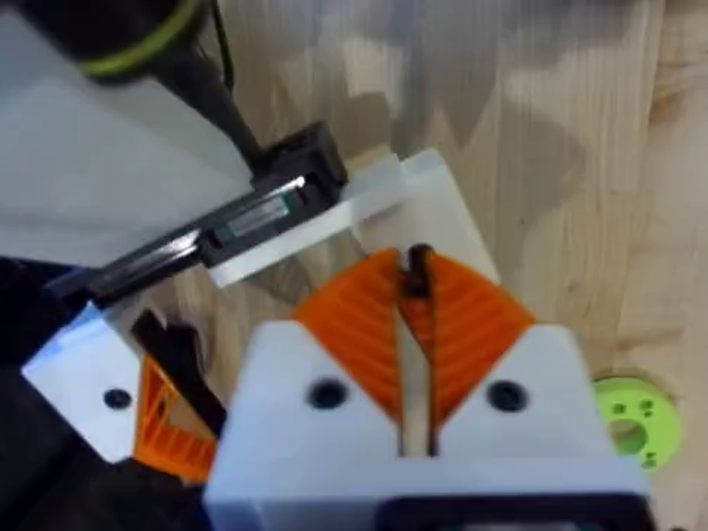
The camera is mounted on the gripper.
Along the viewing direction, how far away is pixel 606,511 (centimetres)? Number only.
9.5

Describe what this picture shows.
A close view from a gripper with orange fingertips above a wooden surface, with a second similar gripper, some white and dark parts and a flat round disc nearby.

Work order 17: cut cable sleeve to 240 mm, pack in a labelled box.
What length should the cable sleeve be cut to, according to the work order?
The cable sleeve should be cut to 240 mm.

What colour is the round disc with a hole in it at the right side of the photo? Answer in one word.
Green

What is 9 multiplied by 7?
It is 63.

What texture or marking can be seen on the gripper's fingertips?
They have a row of raised ridges across them.

